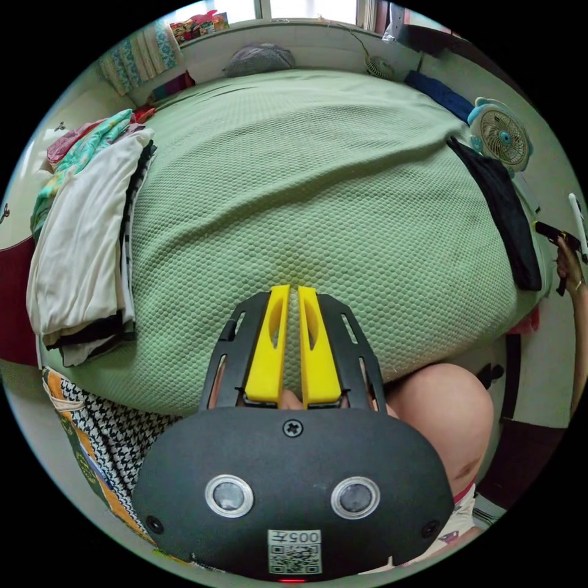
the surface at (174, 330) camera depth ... 18.7 centimetres
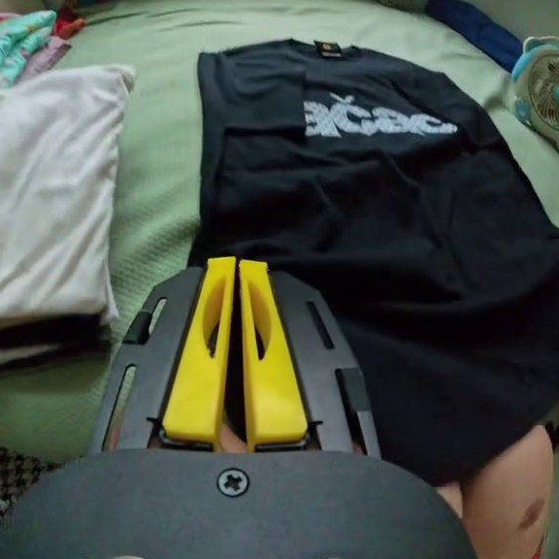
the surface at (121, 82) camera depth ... 25.9 centimetres
